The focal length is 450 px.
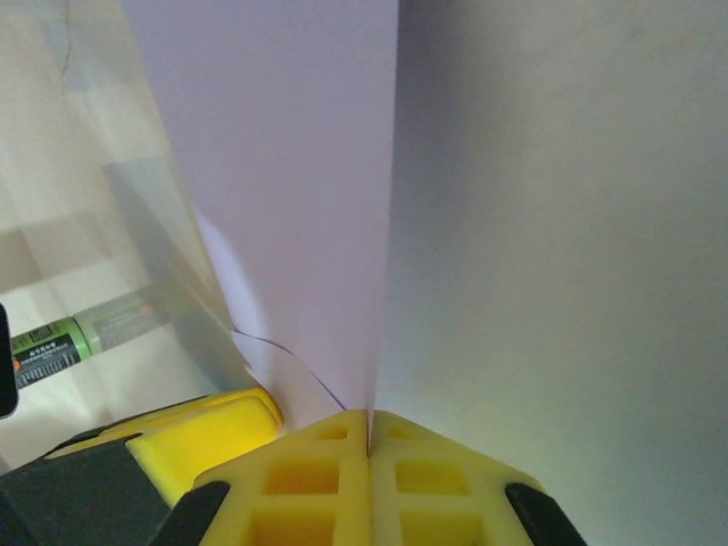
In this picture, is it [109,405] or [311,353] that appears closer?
[311,353]

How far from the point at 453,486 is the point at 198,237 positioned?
0.114 m

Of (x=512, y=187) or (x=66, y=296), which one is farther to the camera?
(x=66, y=296)

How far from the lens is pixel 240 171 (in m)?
0.115

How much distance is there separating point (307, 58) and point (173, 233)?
0.109 metres

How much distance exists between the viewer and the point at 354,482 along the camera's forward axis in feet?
0.210

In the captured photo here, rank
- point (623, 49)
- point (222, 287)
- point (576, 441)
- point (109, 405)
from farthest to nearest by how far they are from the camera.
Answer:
point (109, 405)
point (222, 287)
point (576, 441)
point (623, 49)

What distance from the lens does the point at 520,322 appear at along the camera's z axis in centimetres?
7.2

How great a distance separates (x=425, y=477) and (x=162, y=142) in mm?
128

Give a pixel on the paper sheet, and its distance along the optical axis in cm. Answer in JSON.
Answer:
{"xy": [284, 205], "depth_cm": 10.7}

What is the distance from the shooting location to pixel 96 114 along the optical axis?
18.1 centimetres

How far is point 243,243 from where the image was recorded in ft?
0.420

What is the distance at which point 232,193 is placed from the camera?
0.122 meters

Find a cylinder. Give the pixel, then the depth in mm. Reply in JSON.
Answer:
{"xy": [51, 342], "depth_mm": 440}

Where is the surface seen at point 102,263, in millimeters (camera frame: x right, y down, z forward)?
(-159, -6, 272)

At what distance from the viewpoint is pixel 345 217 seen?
9.4cm

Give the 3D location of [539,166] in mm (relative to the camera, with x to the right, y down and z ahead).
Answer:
(24, -14, 61)

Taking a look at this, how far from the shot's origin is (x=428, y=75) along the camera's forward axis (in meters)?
0.067

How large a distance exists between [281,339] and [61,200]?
0.245 m
